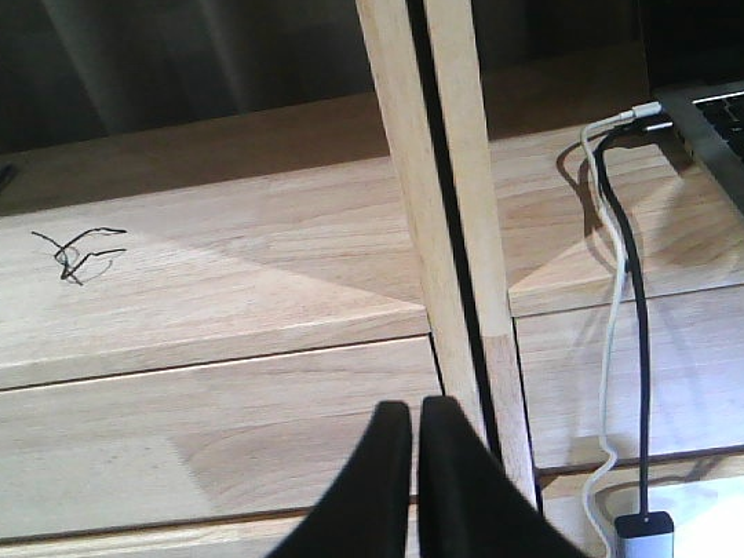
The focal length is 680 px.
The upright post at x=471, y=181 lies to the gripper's right.
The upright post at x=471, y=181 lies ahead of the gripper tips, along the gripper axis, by 20.0 centimetres.
